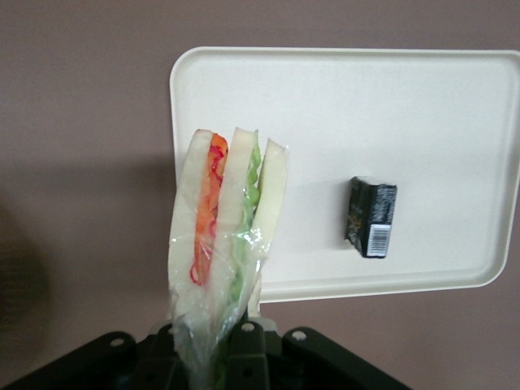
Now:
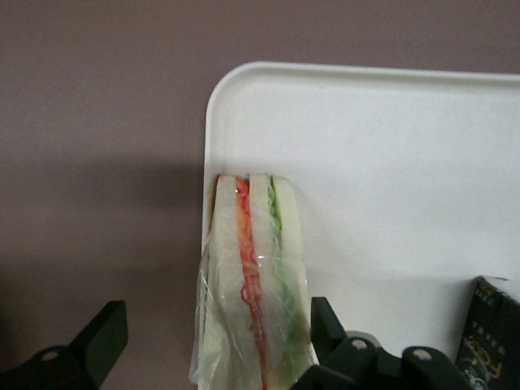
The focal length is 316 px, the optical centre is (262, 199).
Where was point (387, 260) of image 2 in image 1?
[298, 172]
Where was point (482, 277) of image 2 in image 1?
[356, 177]
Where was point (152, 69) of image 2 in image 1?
[126, 54]
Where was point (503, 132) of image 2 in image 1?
[358, 84]
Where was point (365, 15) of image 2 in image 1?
[267, 12]
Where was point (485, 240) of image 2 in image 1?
[355, 153]
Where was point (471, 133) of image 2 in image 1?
[340, 86]
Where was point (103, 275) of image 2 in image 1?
[106, 204]
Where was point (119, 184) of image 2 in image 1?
[111, 137]
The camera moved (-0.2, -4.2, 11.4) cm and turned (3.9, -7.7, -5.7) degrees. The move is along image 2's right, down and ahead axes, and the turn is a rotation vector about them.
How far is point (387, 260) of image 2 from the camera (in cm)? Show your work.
Same point in image 1: (298, 172)
Lens distortion: small
Corrected for the turn = (298, 172) rotated by (-3.9, 7.7, 5.7) degrees = (343, 199)
Parallax in y = 199 - 260 = -61 px
Pixels from centre = 199 - 199 = 0 px
Depth = (focal length * move down - pixels from centre * move ahead) / parallax = (316 * (-4.2) - 0 * 11.4) / (-61) = (-1327.2 - 0) / (-61) = -1327.2 / (-61) = 21.8 cm
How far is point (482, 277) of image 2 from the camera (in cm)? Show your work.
Same point in image 1: (356, 177)
Lens distortion: small
Corrected for the turn = (356, 177) rotated by (-3.9, 7.7, 5.7) degrees = (405, 210)
Parallax in x = 405 - 482 = -77 px
Pixels from centre = 405 - 262 = 143 px
Depth = (focal length * move right - pixels from centre * move ahead) / parallax = (316 * (-0.2) - 143 * 11.4) / (-77) = (-63.2 - 1630.2) / (-77) = -1693.4 / (-77) = 22.0 cm
